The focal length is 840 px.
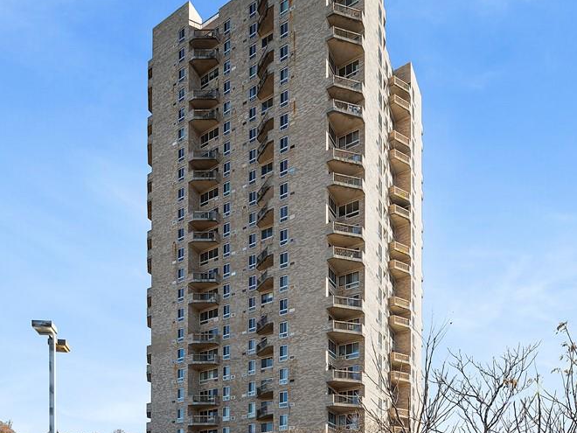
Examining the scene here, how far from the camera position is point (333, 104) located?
70508 mm

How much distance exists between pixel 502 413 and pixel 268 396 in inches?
2234

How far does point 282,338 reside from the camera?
7015 centimetres

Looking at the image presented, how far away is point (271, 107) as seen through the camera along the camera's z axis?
77304 mm

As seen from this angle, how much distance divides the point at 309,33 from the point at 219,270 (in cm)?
2349

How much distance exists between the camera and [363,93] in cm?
7239

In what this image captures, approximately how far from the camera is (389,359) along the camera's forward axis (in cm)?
7494

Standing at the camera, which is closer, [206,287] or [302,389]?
[302,389]

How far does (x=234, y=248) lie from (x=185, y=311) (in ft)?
25.5

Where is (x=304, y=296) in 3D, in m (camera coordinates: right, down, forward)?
(1.33, 6.53, 68.91)

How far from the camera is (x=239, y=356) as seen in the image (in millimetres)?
74957

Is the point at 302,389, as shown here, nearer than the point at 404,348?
Yes

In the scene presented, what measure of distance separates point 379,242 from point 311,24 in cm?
2040

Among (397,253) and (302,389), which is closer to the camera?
(302,389)

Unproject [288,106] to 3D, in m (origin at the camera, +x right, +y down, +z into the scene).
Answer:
(-0.04, -9.82, 74.33)

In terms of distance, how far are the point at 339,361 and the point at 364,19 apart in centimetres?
2992

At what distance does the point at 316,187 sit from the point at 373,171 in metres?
6.63

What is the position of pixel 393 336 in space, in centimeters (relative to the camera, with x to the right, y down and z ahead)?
(990, 1125, 7899)

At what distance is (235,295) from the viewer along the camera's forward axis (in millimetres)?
76725

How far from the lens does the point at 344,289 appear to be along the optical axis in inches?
2788

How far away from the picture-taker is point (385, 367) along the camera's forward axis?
72.6 m
